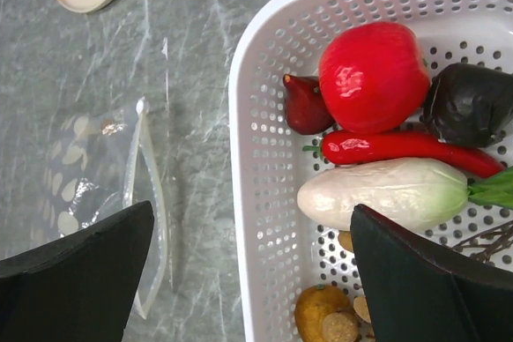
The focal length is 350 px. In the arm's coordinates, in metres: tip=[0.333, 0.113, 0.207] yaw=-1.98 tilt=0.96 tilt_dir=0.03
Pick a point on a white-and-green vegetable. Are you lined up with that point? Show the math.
White-and-green vegetable: at (418, 192)
Going straight down, the gripper lands at: (350, 185)
Error right in the image ≈ 0.049 m
Error up in the image ≈ -0.003 m
Image right, in the arm's axes = (cos(yaw), sin(yaw)) = (cos(-1.98), sin(-1.98)) = (-0.398, -0.917)
Image up, in the arm's axes = (-sin(yaw), cos(yaw)) = (0.917, -0.398)
Move = error right * image right + error up * image up = 0.049 * (-0.398, -0.917) + (-0.003) * (0.917, -0.398) = (-0.022, -0.044) m
New position = tip + move = (0.333, 0.113) + (-0.022, -0.044) = (0.311, 0.069) m
Distance to move = sqrt((-0.022)^2 + (-0.044)^2) = 0.049 m
Lined up (within 0.02 m)? 0.049 >= 0.02, so no
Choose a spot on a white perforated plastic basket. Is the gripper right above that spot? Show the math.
White perforated plastic basket: at (469, 9)
Going straight down, the gripper lands at: (350, 185)
Error right in the image ≈ 0.078 m
Error up in the image ≈ 0.133 m
Image right, in the arm's axes = (cos(yaw), sin(yaw)) = (cos(-1.98), sin(-1.98)) = (-0.398, -0.917)
Image up, in the arm's axes = (-sin(yaw), cos(yaw)) = (0.917, -0.398)
Move = error right * image right + error up * image up = 0.078 * (-0.398, -0.917) + 0.133 * (0.917, -0.398) = (0.091, -0.124) m
New position = tip + move = (0.333, 0.113) + (0.091, -0.124) = (0.424, -0.011) m
Distance to move = sqrt(0.091^2 + (-0.124)^2) = 0.154 m
Lined up (within 0.02 m)? 0.154 >= 0.02, so no
